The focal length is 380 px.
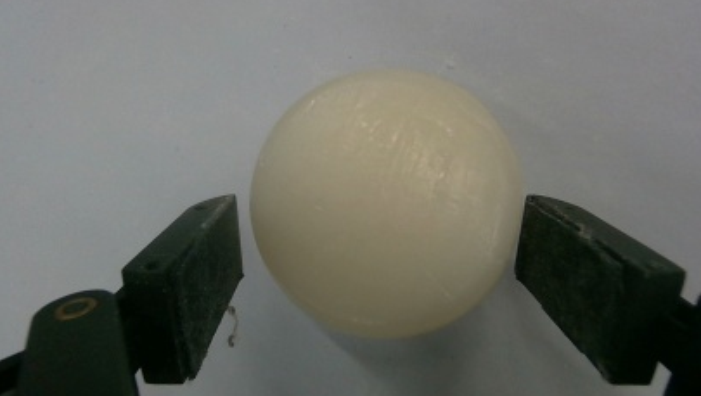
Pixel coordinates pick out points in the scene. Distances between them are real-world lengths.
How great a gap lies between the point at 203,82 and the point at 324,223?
0.09 metres

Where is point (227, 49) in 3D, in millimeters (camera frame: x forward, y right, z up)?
(137, -45, 54)

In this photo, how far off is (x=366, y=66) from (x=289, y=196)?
69mm

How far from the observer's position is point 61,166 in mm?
139

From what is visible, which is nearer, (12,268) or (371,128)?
(371,128)

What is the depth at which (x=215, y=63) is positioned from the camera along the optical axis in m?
0.14

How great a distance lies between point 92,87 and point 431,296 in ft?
0.48

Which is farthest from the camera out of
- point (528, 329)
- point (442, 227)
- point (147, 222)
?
point (147, 222)

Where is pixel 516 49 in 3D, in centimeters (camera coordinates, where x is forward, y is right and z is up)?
(12.1, 5.4, 4.8)

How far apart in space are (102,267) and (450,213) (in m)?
0.12

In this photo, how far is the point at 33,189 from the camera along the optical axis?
0.14m

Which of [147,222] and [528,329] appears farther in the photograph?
[147,222]

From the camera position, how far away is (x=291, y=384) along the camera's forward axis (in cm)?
11.4

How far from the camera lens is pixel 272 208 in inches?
3.11

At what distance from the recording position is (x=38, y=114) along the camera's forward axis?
0.14 meters

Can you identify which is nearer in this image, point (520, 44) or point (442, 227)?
point (442, 227)

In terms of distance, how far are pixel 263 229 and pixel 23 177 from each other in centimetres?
12.2

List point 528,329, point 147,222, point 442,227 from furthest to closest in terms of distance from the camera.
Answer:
point 147,222
point 528,329
point 442,227

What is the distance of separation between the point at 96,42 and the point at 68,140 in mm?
41

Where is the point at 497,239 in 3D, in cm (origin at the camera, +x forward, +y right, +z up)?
(7.4, 2.9, -0.8)

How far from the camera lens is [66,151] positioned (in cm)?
14.0

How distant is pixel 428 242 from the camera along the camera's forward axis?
0.07 meters

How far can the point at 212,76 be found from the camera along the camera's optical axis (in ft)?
0.45
